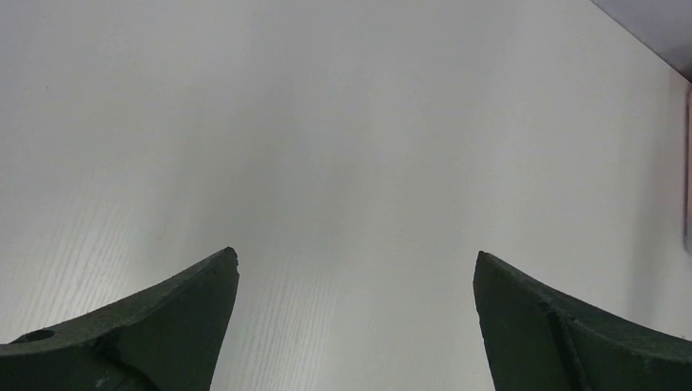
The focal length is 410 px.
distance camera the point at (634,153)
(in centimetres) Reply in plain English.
About 59.1 centimetres.
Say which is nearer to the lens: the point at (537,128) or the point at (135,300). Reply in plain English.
The nearer one is the point at (135,300).
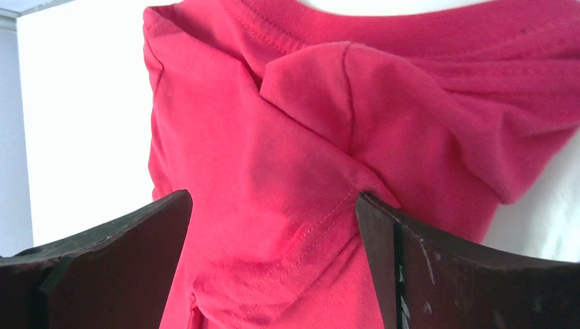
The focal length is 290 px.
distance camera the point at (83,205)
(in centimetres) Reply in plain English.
About 38.7 centimetres.
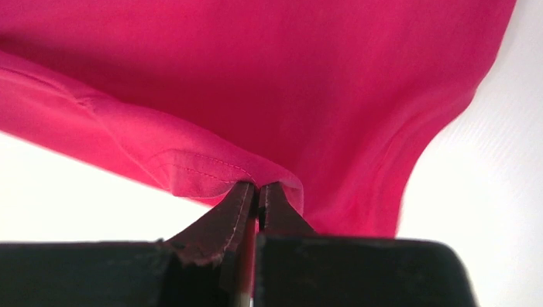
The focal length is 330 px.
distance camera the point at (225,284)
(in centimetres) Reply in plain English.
About 6.5 centimetres.
